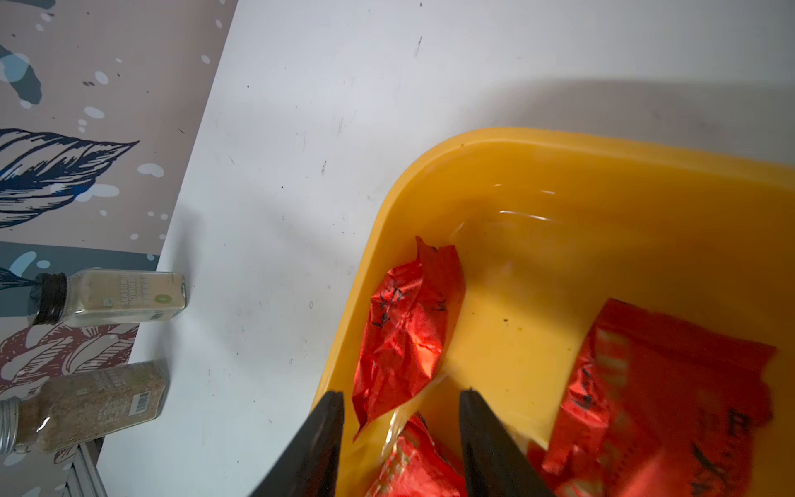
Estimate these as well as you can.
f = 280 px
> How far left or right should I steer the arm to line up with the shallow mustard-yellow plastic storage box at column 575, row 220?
Right: 9.0 centimeters.
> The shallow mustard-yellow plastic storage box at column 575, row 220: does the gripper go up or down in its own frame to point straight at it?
Up.
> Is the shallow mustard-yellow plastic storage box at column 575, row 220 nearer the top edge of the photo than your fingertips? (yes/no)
Yes.
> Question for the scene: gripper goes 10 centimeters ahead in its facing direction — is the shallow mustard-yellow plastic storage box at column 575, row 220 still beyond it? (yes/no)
No.
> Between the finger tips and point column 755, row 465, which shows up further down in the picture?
Point column 755, row 465.
